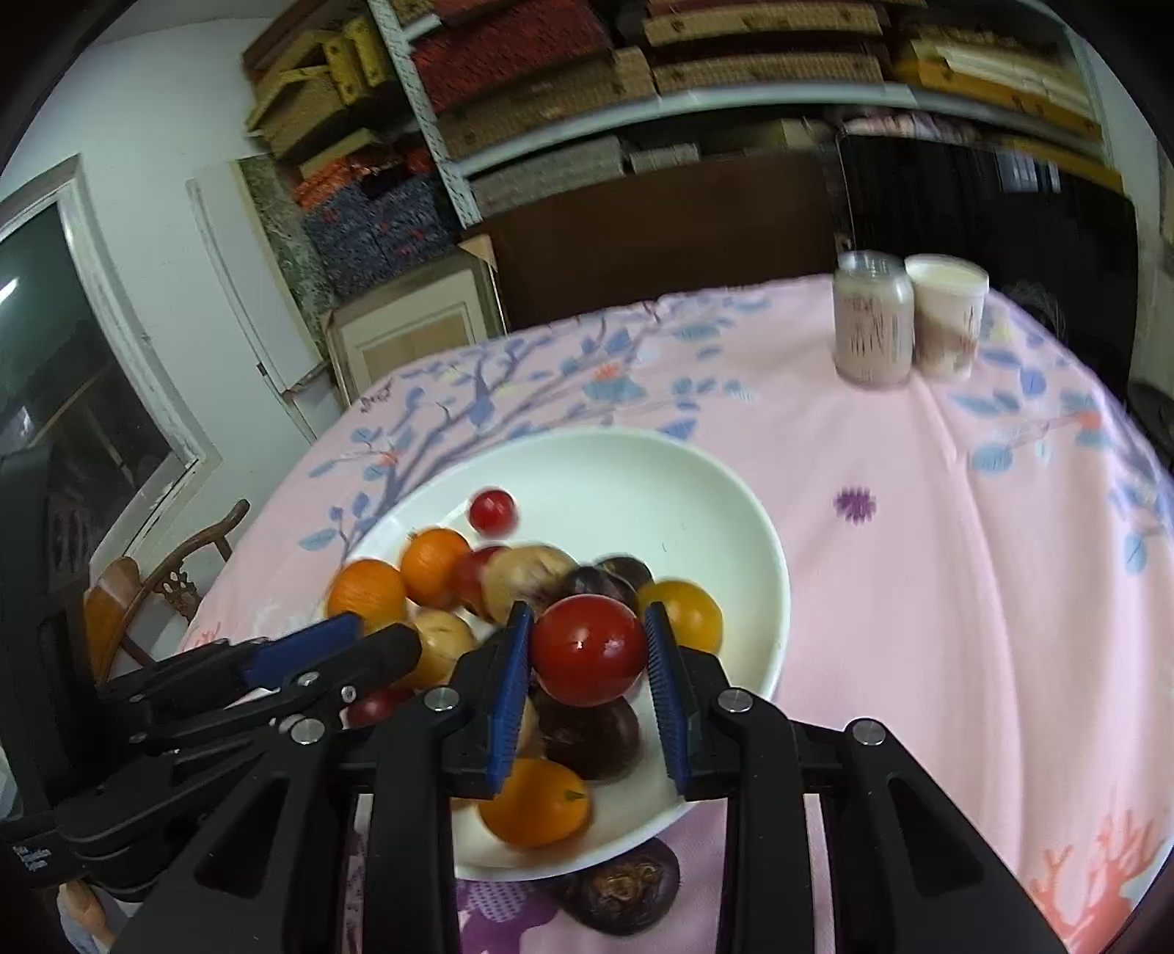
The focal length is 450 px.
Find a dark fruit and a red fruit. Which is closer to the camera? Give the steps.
Dark fruit: pixel (596, 743), depth ~ 14.1 cm
Red fruit: pixel (588, 647), depth ~ 10.6 cm
Compare the depths: 10.6 < 14.1
Answer: red fruit
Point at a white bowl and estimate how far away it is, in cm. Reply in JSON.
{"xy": [593, 492], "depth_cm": 27.4}
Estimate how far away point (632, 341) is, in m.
0.43
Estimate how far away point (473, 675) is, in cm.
8.8
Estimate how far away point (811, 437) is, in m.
0.27
